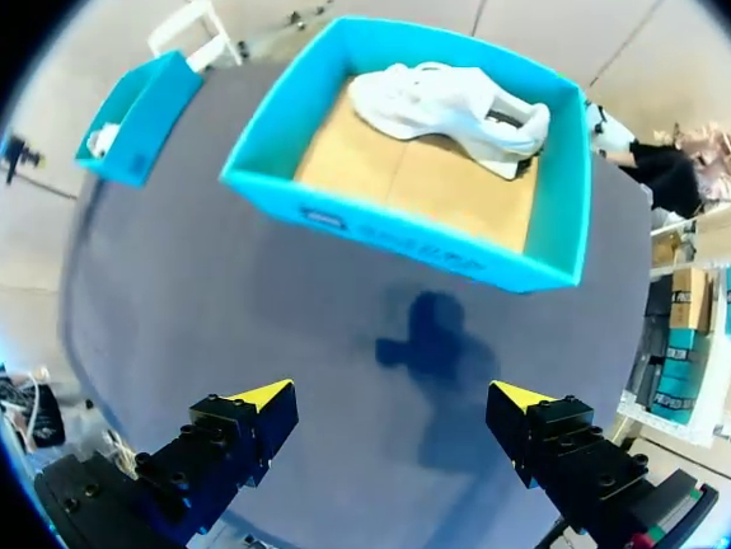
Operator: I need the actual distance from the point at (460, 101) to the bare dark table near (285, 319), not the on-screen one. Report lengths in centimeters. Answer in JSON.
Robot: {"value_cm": 35.8}
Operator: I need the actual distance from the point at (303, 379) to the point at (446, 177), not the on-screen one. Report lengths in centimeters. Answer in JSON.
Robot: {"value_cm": 34.9}
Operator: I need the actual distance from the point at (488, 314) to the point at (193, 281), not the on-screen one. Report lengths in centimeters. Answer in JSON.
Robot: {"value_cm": 46.0}
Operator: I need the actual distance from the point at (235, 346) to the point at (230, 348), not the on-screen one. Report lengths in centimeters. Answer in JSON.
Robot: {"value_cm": 1.1}
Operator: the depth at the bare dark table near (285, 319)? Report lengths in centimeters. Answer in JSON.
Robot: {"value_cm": 35.8}
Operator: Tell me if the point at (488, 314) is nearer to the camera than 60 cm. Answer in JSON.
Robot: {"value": true}
